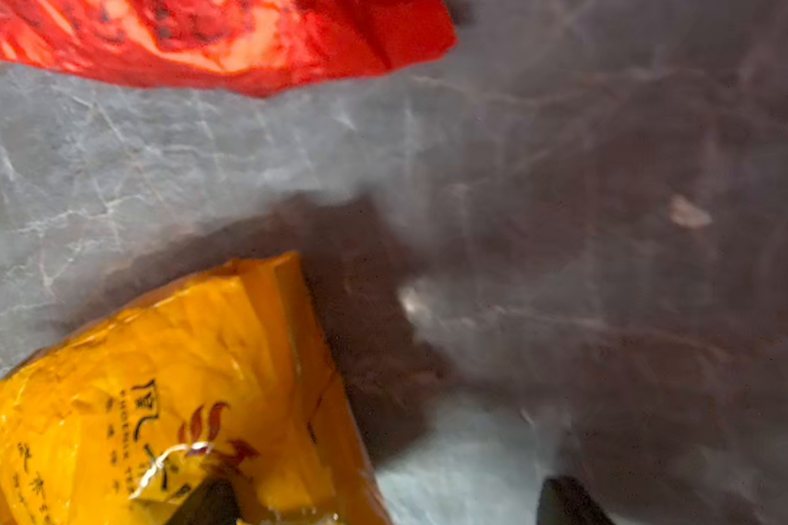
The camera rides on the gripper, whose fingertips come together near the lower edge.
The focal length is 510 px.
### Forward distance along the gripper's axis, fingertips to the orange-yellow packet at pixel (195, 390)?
about 0.007 meters

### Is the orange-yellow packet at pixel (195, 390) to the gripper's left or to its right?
left

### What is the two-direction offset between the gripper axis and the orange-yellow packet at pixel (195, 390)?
left by 0.034 meters, up by 0.022 meters

